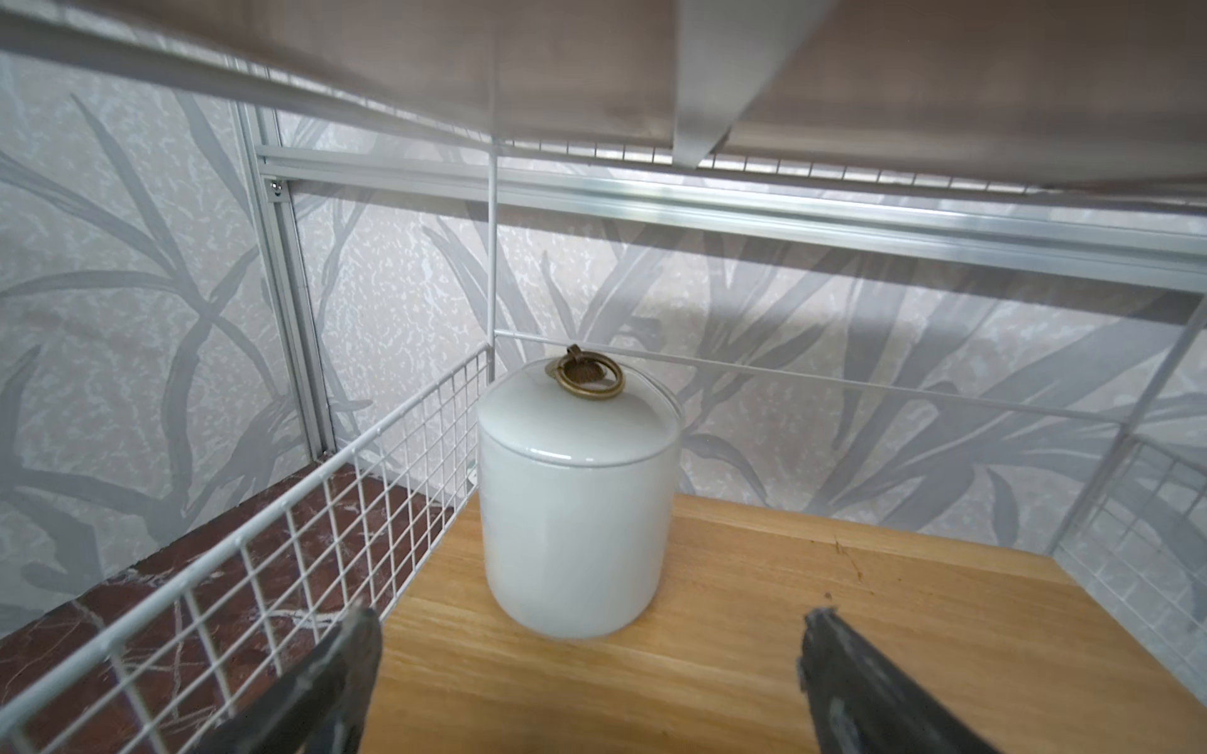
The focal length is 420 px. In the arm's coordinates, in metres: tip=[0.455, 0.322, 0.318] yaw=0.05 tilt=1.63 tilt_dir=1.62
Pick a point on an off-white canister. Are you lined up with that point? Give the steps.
Off-white canister: at (580, 430)
Spot straight below the gripper: below the picture
Gap right in the picture: about -0.005 m
Gap up in the picture: about 0.047 m
Picture right, in the arm's axes = (cos(yaw), sin(yaw)) = (cos(0.05), sin(0.05)) = (0.999, 0.050)
Picture up, in the arm's axes = (-sin(yaw), cos(yaw)) = (-0.050, 0.999)
Move = gap right * picture right + gap up * picture up = -0.005 * (0.999, 0.050) + 0.047 * (-0.050, 0.999) = (-0.007, 0.047) m
Target = tip + move = (0.455, 0.322) + (-0.007, 0.047) = (0.448, 0.369) m
Distance to move = sqrt((-0.007)^2 + 0.047^2) = 0.048 m
Lined up (within 0.02 m)? 0.048 >= 0.02, so no
